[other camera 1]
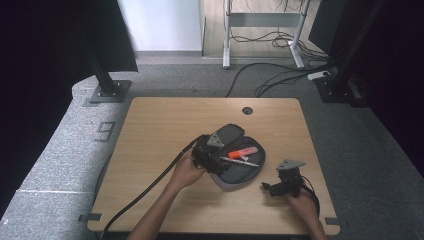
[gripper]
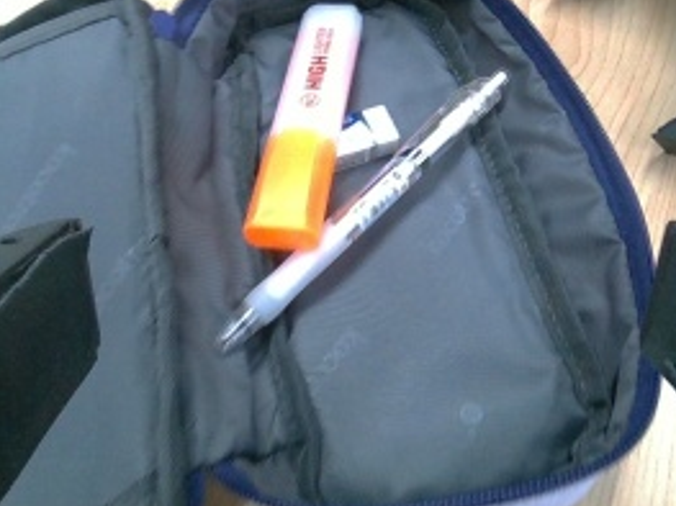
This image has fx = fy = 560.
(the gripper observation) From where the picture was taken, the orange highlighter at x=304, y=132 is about nineteen centimetres away.
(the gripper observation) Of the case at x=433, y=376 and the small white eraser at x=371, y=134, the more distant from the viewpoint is the small white eraser.
